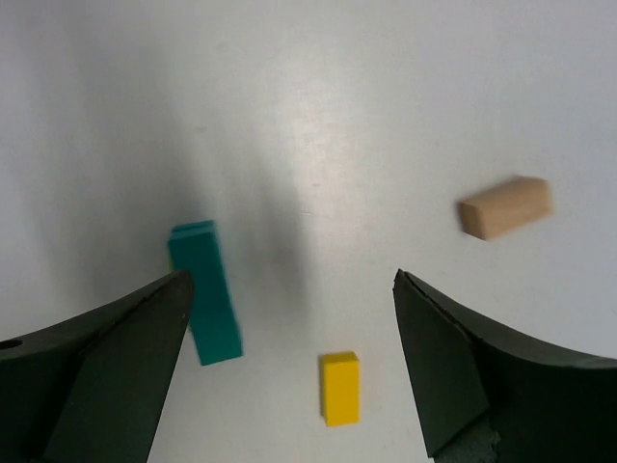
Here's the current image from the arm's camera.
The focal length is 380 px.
Prompt: Give me the direct distance from the surface at (295,266) to the surface at (599,329). Measure in centimeters.
Response: 25.4 centimetres.

Prompt: How far back from the surface at (229,38) is the surface at (295,266) along the optical axis? Measure in centimeters.
Response: 3.5 centimetres.

Prompt: What is the distance between the camera and the surface at (229,312)? Measure in centimeters.
Response: 21.0 centimetres.

Prompt: How much farther away does the surface at (559,229) sit than the surface at (355,51)? Measure in centimeters.
Response: 4.9 centimetres.

Prompt: Depth of the surface at (599,329) from the viewer? Measure in centimeters.
Response: 30.0 centimetres.

